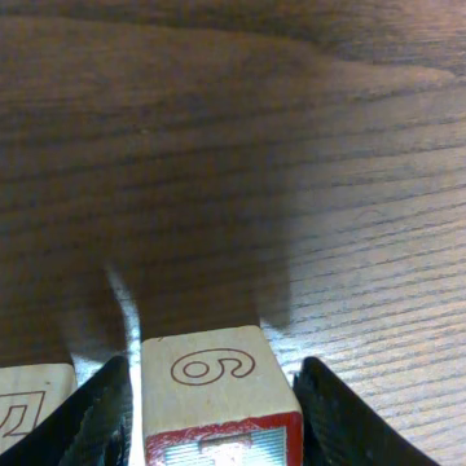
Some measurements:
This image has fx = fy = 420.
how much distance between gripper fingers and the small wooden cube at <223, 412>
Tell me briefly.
Right now, the small wooden cube at <223, 412> is 0.02m from the gripper tips.
